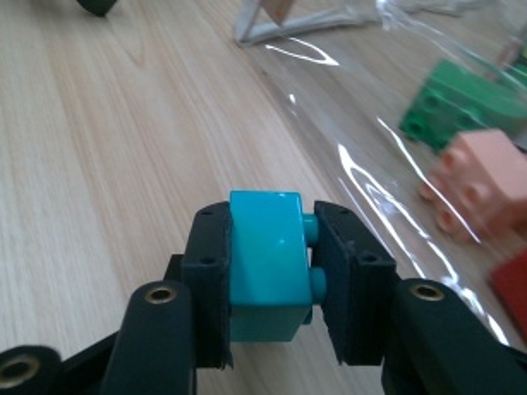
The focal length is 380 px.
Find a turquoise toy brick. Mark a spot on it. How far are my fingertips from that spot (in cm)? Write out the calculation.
Where the fingertips would meet: at (271, 228), depth ≈ 11.2 cm
Turquoise toy brick: at (275, 285), depth ≈ 8.2 cm
Ahead = object depth - fingertip depth = 8.2 - 11.2 = -3.0 cm
Right of the fingertips ≈ -0.1 cm
Down from the fingertips ≈ 1.1 cm
Total distance = √(ahead² + right² + down²) = √((-3.0)² + (-0.1)² + 1.1²) = 3.2 cm
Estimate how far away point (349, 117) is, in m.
0.185
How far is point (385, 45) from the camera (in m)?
0.222
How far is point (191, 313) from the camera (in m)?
0.062
